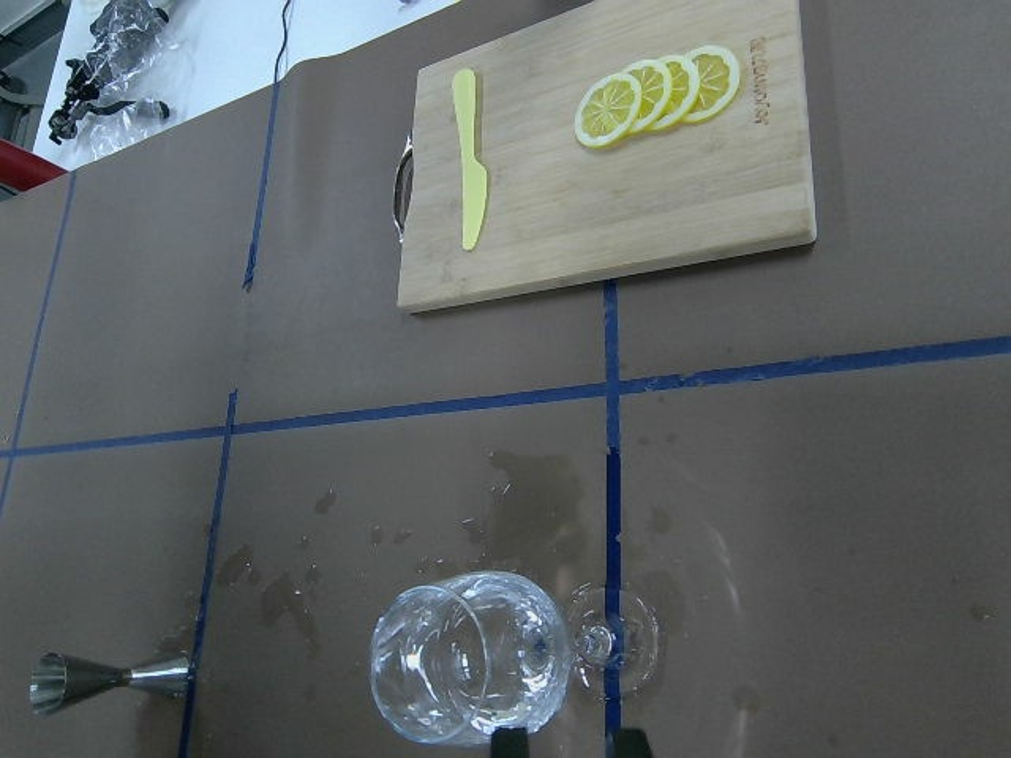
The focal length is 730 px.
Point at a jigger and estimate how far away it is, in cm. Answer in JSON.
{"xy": [65, 679], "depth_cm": 55.9}
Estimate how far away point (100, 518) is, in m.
0.78
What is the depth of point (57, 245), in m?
0.99
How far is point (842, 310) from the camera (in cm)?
44.9
